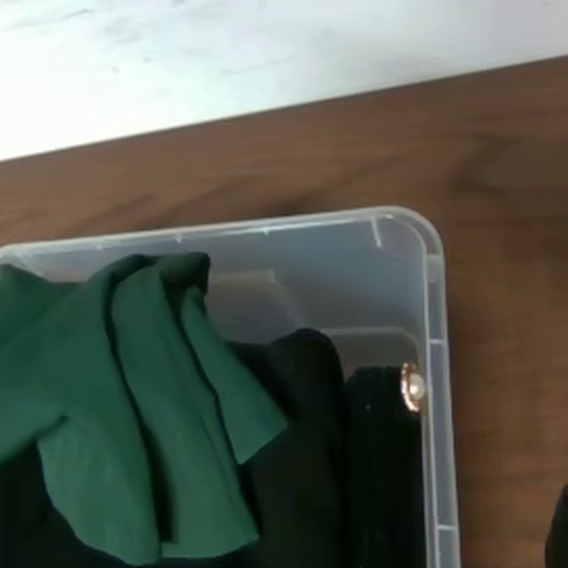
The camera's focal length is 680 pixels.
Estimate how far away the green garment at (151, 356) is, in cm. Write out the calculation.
Actual size ≈ 14.7 cm
Opposite edges: (65, 515), (206, 256)
Size in pixels = √((206 - 65)² + (515 - 256)²) = 295 px
Depth = focal length · actual size / size in pixels = 680 · 14.7 / 295 = 33.9 cm
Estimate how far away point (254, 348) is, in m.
0.342
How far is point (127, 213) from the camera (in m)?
0.568
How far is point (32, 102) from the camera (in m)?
0.570
